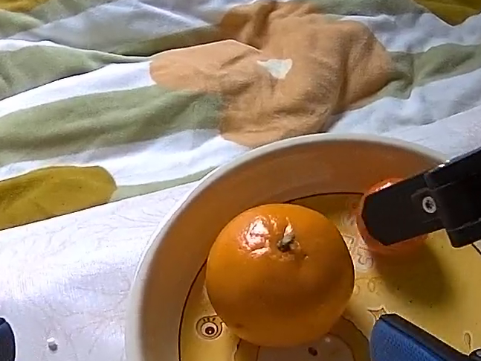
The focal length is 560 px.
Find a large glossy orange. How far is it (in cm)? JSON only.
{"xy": [281, 265], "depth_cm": 21.1}
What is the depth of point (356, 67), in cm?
63.1
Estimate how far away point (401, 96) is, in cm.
61.4
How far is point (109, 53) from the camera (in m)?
0.69
